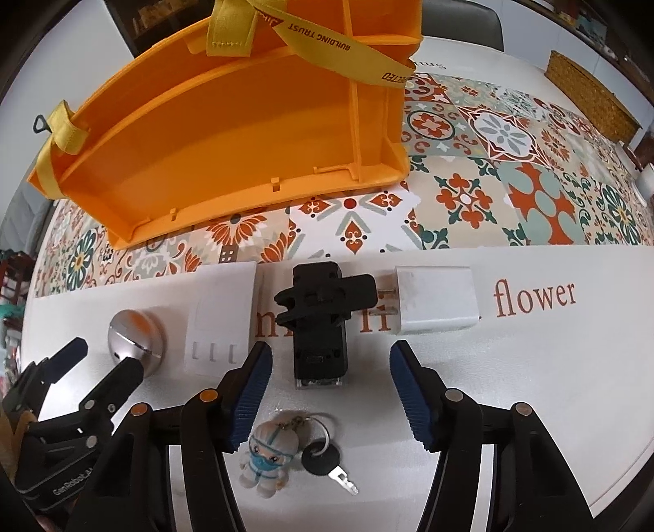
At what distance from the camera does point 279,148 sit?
0.476 feet

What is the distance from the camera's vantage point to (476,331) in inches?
5.38

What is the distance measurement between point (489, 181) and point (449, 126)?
79 mm

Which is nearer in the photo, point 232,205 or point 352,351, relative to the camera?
point 352,351

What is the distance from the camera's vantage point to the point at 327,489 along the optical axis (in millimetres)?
114

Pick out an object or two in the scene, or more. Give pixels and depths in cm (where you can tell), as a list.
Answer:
- wicker box (589, 90)
- key (286, 450): 10.8 cm
- white charger (435, 301): 12.5 cm
- white wall plate (221, 319): 14.3 cm
- case (135, 332): 13.7 cm

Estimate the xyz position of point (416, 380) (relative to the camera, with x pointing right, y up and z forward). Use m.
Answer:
(0.031, -0.036, 0.084)

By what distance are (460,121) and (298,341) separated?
26.7 centimetres

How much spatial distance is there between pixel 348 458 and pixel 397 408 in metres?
0.041

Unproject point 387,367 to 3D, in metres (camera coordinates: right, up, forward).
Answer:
(0.033, -0.049, 0.138)

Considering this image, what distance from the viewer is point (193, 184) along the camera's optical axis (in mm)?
159

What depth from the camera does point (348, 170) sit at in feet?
0.550

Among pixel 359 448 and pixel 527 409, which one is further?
pixel 359 448

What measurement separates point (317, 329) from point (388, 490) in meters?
0.110

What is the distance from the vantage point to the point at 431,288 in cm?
12.7

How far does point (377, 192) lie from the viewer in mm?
179

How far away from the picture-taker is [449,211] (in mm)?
167
